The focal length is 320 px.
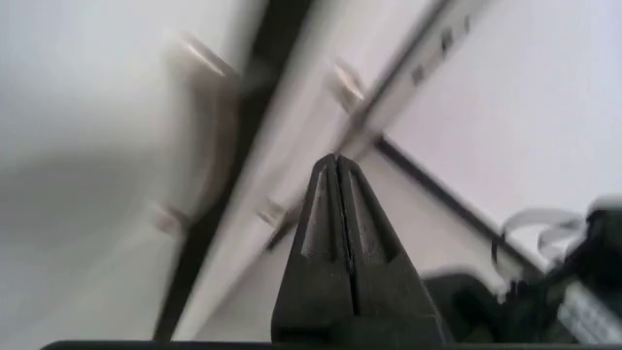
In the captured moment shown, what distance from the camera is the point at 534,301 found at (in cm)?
24.2

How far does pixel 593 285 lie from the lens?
0.218 m

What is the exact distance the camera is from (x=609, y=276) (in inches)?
8.34

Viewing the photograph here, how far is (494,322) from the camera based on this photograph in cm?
25.3

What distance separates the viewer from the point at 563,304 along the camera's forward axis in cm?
22.9

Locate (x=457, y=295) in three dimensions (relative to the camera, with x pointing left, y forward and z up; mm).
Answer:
(-134, 280, -104)

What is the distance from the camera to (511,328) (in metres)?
0.244

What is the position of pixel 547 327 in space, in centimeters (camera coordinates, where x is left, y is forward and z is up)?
(-18.2, 23.5, -11.2)

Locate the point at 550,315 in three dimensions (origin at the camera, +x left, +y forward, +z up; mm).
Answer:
(-184, 235, -103)

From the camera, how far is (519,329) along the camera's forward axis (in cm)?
24.2

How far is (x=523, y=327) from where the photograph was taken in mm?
242

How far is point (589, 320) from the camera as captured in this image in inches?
8.65
